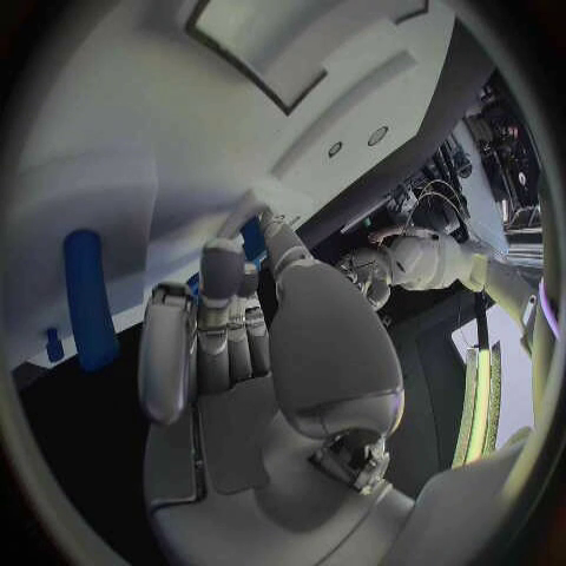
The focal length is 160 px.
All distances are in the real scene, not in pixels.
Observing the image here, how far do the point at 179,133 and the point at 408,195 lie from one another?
136.0 cm

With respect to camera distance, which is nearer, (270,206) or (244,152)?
(244,152)

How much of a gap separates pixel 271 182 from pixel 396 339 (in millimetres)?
2940

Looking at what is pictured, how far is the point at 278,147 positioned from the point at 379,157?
152mm

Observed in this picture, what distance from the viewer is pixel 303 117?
0.217ft

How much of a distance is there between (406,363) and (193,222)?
9.004 ft

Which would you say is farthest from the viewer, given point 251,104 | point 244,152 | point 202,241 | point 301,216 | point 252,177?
point 301,216

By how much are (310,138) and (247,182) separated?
0.04m

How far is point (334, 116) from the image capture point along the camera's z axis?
6.8 centimetres

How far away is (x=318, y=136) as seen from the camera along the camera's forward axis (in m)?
0.08

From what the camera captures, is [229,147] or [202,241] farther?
[202,241]

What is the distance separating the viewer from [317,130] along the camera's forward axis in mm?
76

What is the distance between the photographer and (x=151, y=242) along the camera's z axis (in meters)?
0.08

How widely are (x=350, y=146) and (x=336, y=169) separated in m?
0.03

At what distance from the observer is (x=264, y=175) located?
0.313ft

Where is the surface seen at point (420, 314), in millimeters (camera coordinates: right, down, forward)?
(2429, 440, 2064)

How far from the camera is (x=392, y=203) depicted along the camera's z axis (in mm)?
1315

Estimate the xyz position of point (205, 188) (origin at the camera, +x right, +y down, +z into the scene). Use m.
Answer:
(-0.039, -0.040, 0.075)

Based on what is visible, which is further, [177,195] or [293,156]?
[293,156]

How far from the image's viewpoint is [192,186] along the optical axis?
0.07 m

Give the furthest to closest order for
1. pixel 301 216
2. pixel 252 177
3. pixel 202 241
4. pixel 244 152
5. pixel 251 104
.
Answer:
pixel 301 216, pixel 202 241, pixel 252 177, pixel 244 152, pixel 251 104

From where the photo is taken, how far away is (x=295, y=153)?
0.286 ft

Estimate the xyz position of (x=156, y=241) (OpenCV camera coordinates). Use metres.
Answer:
(-0.076, -0.021, 0.081)
